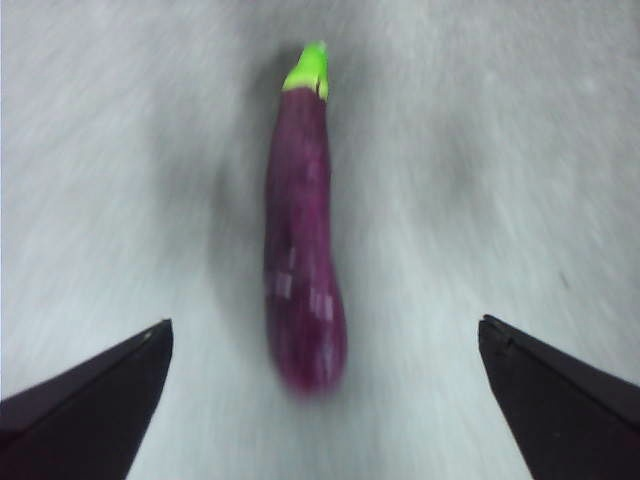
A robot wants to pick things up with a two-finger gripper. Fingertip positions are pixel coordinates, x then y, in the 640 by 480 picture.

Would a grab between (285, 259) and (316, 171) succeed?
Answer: No

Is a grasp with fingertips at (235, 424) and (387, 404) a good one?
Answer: No

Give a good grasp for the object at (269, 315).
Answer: [[249, 215], [352, 207]]

